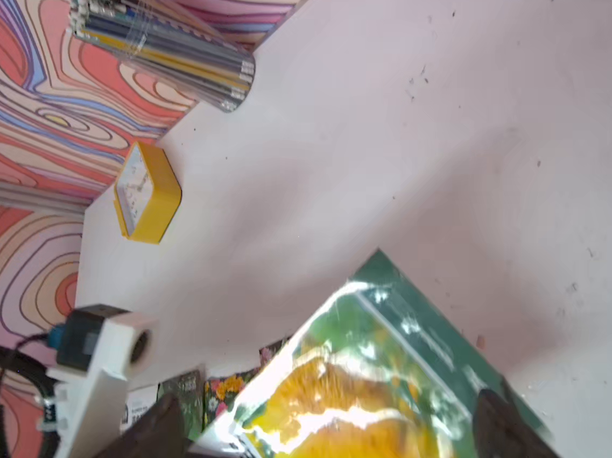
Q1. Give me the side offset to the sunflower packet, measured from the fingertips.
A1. 0.8 cm to the right

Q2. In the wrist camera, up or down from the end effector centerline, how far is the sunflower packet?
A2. 8.2 cm down

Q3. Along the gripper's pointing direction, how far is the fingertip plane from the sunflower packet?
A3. 5.3 cm

